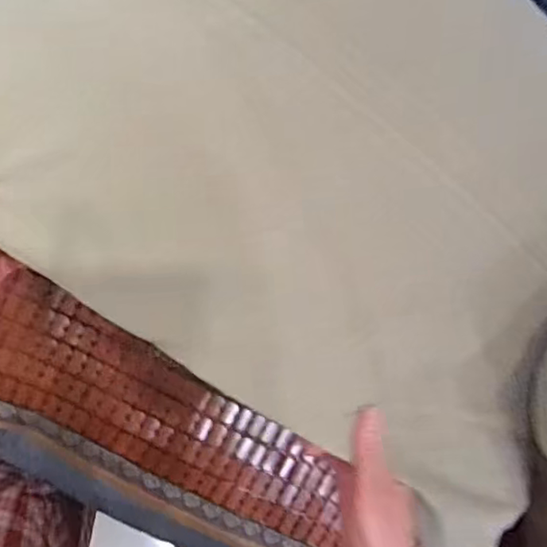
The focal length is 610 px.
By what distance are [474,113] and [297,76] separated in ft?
0.539

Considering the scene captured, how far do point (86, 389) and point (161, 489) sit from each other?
15.0 centimetres

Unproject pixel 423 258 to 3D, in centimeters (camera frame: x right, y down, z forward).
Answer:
(11.3, -1.3, 48.8)

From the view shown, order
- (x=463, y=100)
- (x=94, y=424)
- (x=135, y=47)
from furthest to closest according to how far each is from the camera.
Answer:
(x=94, y=424)
(x=463, y=100)
(x=135, y=47)

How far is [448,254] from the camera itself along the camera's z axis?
0.499 m

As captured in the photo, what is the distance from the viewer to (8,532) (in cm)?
58.7

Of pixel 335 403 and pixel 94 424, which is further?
pixel 94 424

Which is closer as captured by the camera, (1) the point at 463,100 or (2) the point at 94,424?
(1) the point at 463,100

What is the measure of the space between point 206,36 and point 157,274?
189 mm

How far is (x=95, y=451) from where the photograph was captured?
2.294 ft

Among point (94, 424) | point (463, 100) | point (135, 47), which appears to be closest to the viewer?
point (135, 47)

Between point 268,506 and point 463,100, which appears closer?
point 463,100

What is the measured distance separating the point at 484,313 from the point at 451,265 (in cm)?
4.6

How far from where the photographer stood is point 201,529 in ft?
2.421

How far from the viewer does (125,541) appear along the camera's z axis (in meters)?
1.163

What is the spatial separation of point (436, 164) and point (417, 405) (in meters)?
0.190

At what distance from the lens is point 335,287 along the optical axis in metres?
0.462

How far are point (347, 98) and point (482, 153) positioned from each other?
0.416ft

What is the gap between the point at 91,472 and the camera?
28.13 inches

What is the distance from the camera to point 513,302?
1.696ft

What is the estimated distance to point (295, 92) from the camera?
0.458 m

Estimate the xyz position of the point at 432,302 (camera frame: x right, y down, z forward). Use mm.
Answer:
(119, 20, 486)

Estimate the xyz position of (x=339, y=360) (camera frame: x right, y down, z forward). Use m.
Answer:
(0.046, 0.063, 0.467)
